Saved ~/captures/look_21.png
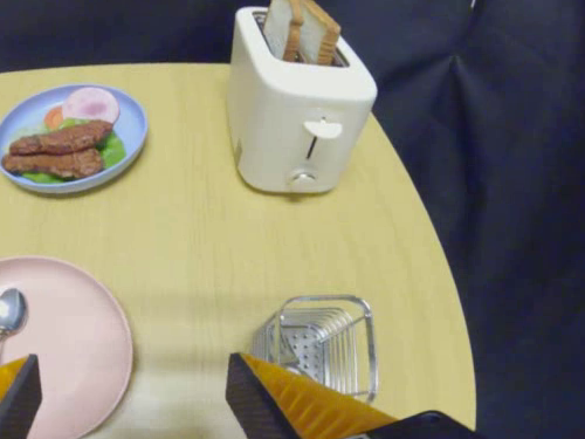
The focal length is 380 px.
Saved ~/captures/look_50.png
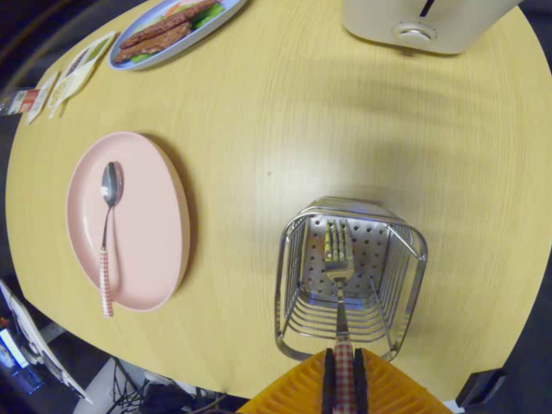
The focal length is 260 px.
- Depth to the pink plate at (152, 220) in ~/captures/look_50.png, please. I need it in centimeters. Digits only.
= 27.5
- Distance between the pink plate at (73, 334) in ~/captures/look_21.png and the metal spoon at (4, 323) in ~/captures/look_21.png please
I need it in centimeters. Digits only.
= 6.9
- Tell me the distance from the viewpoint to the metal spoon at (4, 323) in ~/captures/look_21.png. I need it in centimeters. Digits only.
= 25.9
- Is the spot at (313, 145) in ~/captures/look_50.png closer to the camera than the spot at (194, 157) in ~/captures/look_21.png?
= yes
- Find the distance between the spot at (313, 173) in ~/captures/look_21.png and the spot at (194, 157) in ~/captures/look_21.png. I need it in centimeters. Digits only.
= 15.7
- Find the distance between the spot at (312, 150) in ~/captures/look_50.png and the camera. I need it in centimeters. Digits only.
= 22.9
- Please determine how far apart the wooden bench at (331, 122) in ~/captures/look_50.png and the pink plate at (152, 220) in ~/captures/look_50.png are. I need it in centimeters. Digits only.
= 21.9
